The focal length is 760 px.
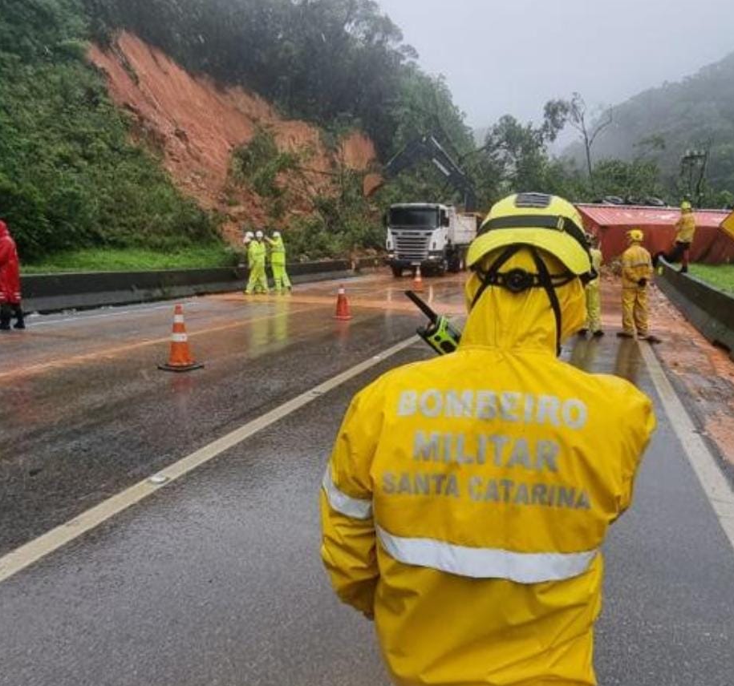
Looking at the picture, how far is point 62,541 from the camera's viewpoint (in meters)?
4.13

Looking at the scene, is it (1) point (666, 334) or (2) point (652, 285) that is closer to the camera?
(1) point (666, 334)

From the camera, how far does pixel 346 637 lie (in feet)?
10.6

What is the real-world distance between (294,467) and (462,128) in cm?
5682

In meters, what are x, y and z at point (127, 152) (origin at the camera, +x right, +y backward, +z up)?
(-9.00, -28.91, 7.17)

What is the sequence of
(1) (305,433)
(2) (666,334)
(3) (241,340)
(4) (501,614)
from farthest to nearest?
1. (2) (666,334)
2. (3) (241,340)
3. (1) (305,433)
4. (4) (501,614)

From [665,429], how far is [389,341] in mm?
5722

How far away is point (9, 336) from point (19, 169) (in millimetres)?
9920

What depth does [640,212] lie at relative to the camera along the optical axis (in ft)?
111

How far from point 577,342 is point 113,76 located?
26623 millimetres

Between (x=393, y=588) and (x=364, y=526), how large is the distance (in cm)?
16

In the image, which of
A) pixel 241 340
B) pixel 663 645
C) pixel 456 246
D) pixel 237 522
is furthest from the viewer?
pixel 456 246

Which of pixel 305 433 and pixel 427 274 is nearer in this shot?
pixel 305 433

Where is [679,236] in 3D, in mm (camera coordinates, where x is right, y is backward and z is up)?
(9079, -22008, 3091)

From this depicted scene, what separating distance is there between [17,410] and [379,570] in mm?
6090

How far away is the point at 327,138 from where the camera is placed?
46580 millimetres

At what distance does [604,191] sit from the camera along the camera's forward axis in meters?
55.3

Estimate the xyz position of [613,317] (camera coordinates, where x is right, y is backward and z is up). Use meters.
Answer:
(5.37, -16.49, 0.55)

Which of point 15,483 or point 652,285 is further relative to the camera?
point 652,285

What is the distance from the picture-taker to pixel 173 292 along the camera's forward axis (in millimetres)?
20157

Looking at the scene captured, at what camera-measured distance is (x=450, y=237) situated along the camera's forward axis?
30953 millimetres

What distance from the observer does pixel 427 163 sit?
41.9m

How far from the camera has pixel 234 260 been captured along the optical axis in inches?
1039
